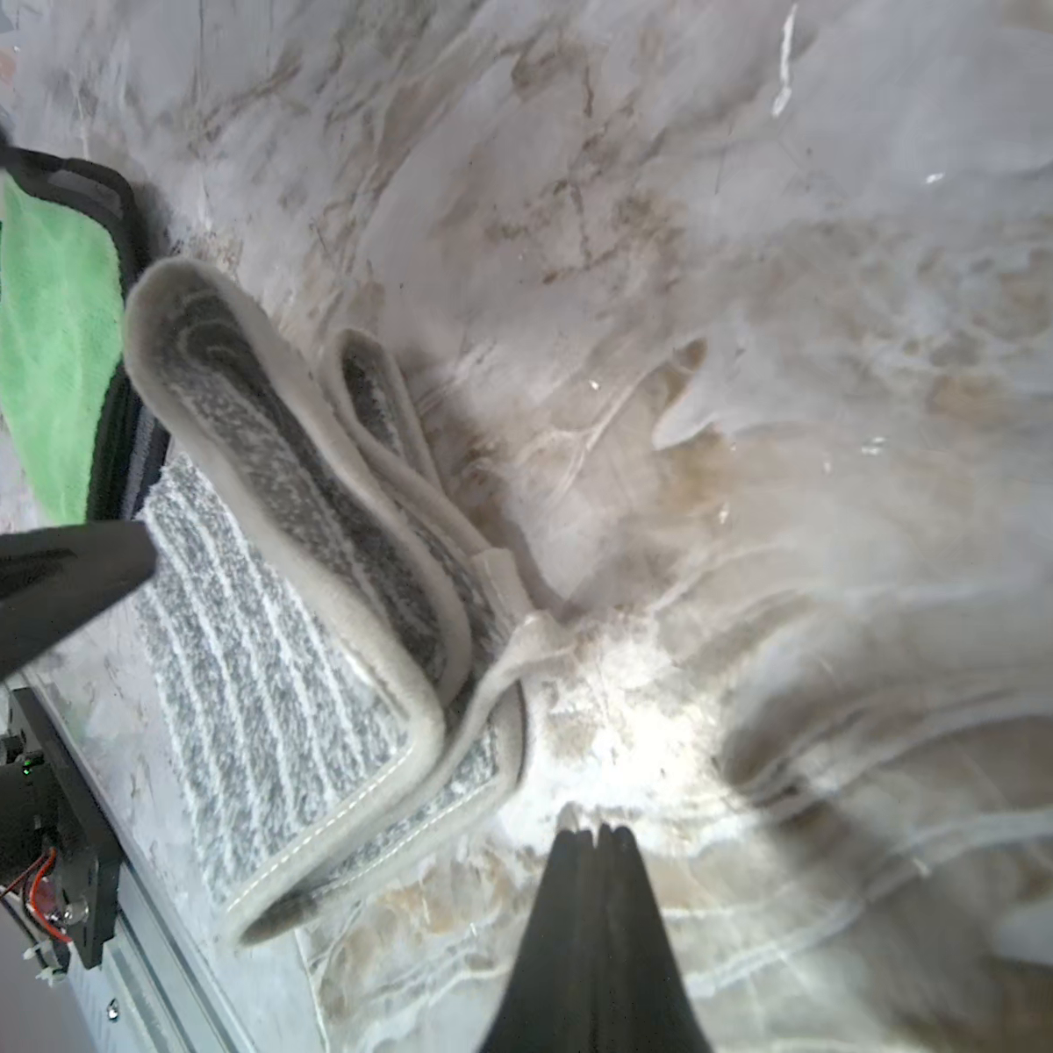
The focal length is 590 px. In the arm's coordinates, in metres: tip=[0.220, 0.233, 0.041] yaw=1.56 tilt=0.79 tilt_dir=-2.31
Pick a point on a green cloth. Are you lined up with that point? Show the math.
Green cloth: pixel (61, 297)
Spot straight below the gripper: (682, 800)
Gap right in the picture ≈ -0.329 m
Gap up in the picture ≈ 0.158 m
Picture right, in the arm's axes = (cos(yaw), sin(yaw)) = (cos(1.56), sin(1.56)) = (0.011, 1.000)
Picture up, in the arm's axes = (-sin(yaw), cos(yaw)) = (-1.000, 0.011)
Move = gap right · picture right + gap up · picture up = -0.329 · (0.011, 1.000) + 0.158 · (-1.000, 0.011) = (-0.162, -0.327) m
New position = tip + move = (0.220, 0.233) + (-0.162, -0.327) = (0.058, -0.094) m
Distance to move = √((-0.162)² + (-0.327)²) = 0.365 m
Lined up (within 0.02 m)? 0.365 ≥ 0.02, so no
